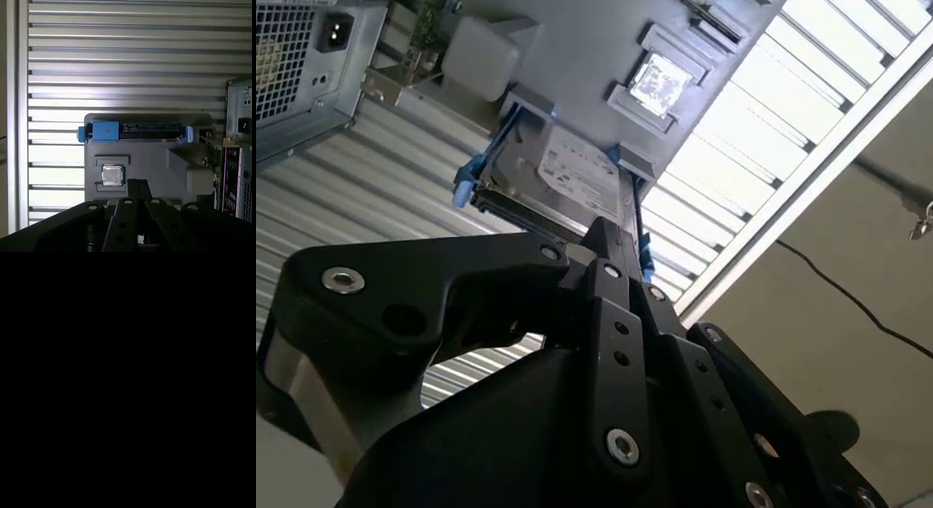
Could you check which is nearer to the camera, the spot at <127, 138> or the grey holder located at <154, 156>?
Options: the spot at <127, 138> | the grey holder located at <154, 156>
the spot at <127, 138>
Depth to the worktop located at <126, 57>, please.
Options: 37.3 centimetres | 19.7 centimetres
37.3 centimetres
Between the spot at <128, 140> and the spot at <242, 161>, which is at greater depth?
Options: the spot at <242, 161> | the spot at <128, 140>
the spot at <242, 161>
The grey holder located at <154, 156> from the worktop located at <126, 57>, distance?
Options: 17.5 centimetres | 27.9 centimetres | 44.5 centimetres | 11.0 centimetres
17.5 centimetres
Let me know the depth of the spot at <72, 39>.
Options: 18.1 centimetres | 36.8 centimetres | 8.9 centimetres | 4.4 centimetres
36.8 centimetres
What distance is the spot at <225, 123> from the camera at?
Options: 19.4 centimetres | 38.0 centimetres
38.0 centimetres
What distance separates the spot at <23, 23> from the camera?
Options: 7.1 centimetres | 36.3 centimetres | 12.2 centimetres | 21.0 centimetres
36.3 centimetres
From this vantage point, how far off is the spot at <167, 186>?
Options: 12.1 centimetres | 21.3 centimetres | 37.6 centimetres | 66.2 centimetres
37.6 centimetres
